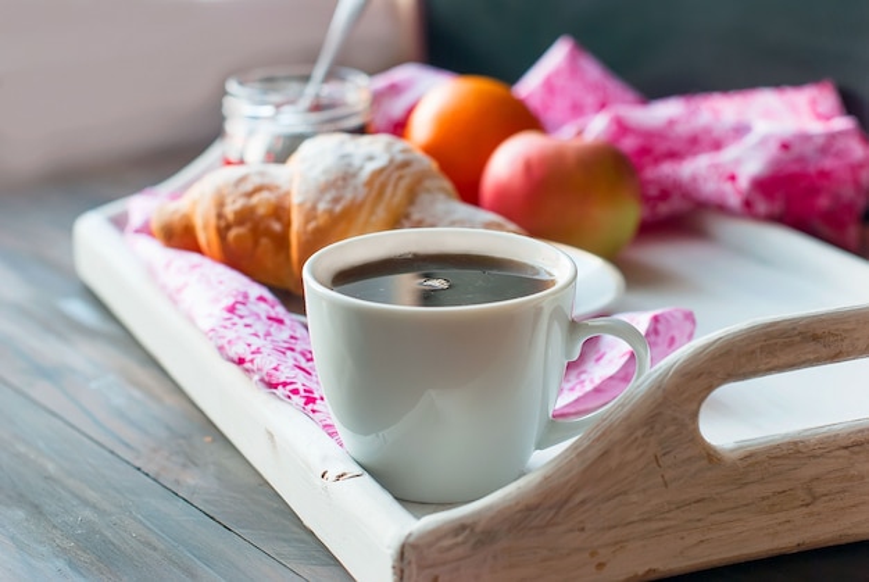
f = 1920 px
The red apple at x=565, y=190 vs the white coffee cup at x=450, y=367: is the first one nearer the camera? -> No
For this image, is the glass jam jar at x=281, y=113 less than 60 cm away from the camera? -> No
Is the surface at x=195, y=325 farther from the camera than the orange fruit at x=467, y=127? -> No
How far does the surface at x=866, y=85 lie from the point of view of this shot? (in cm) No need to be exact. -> ~98 cm
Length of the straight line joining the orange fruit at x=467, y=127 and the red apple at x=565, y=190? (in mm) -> ~78 mm
